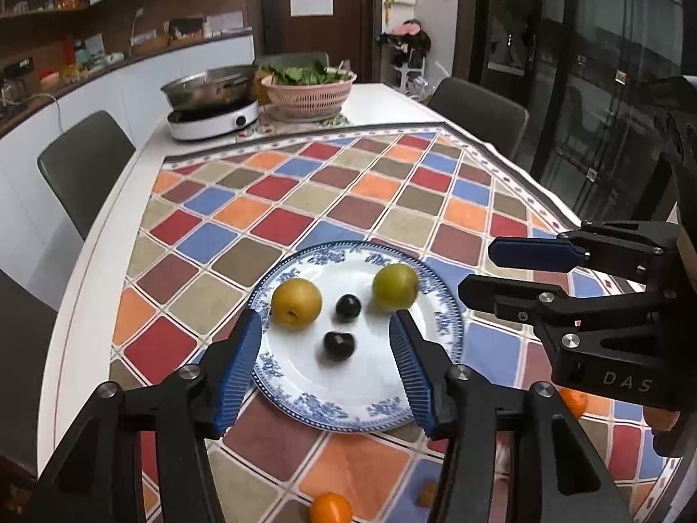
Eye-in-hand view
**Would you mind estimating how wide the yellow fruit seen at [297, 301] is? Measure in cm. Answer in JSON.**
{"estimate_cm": 4.6}

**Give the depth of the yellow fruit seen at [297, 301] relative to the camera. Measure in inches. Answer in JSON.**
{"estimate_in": 10.2}

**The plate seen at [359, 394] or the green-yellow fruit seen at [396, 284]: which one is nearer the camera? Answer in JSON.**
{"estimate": "plate"}

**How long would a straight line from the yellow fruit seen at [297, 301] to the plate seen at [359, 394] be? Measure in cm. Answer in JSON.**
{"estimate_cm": 9.9}

